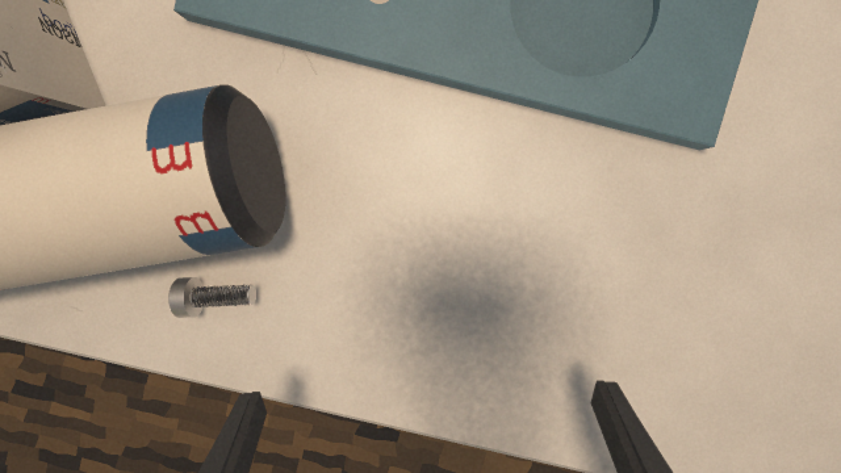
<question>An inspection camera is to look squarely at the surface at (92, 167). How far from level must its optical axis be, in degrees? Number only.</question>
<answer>83</answer>
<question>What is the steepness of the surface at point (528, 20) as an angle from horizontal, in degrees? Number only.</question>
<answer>0</answer>
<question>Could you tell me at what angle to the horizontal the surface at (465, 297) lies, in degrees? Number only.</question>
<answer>0</answer>
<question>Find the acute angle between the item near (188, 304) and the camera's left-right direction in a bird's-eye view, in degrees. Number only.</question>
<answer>3</answer>
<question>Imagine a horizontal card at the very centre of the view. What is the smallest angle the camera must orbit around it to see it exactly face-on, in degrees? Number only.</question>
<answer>4</answer>
